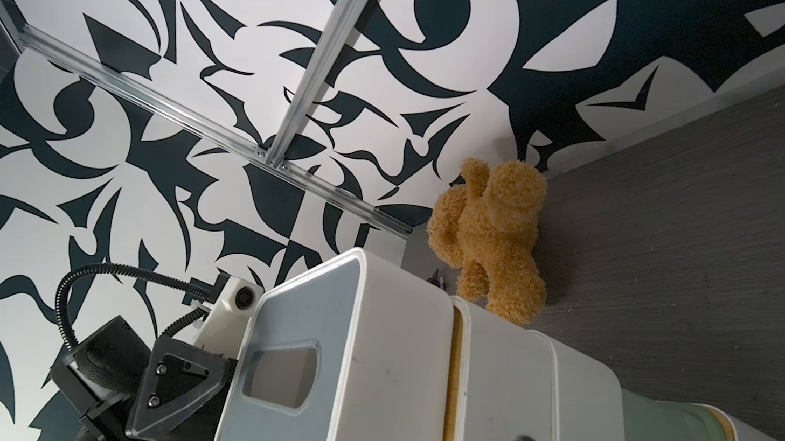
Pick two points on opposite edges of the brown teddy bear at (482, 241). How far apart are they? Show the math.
Actual size ≈ 18.4 cm
Edge pixels: (428, 241), (535, 242)
Size in the image = √((535 - 428)² + (242 - 241)²) = 107 px
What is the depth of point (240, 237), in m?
0.848
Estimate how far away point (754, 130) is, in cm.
37.3
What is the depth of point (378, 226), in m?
0.995
